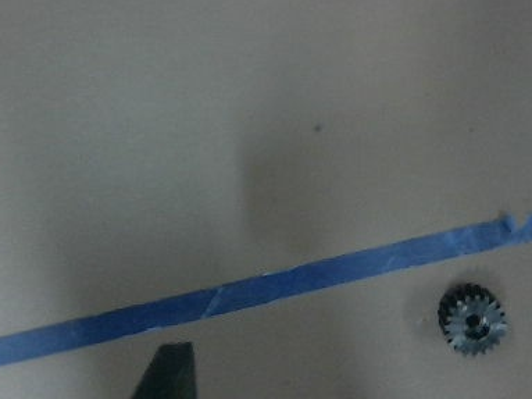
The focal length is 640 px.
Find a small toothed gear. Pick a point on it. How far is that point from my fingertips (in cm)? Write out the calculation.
Where the fingertips would meet: pixel (387, 354), depth: about 16.0 cm
Small toothed gear: pixel (470, 312), depth: about 21.9 cm
Ahead = object depth - fingertip depth = 21.9 - 16.0 = 5.9 cm
Right of the fingertips: about 3.3 cm
Down from the fingertips: about 0.7 cm
Distance = sqrt(ahead^2 + right^2 + down^2) = sqrt(5.9^2 + 3.3^2 + 0.7^2) = 6.8 cm
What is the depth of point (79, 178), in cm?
21.3
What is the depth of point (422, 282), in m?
0.224
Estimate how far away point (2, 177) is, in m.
0.211
